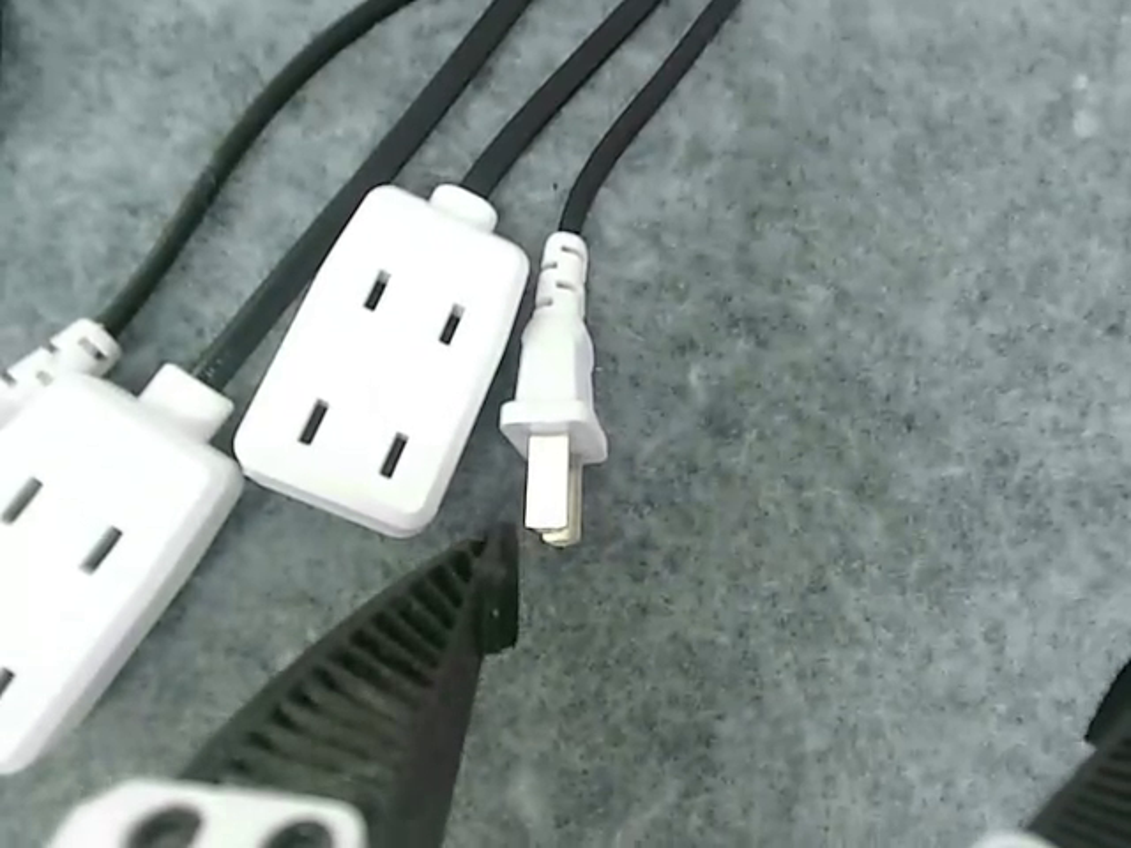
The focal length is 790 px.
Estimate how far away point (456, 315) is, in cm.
12.2
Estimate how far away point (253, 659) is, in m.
0.127
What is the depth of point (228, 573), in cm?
12.8
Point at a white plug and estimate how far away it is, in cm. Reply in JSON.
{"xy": [548, 423], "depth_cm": 12.1}
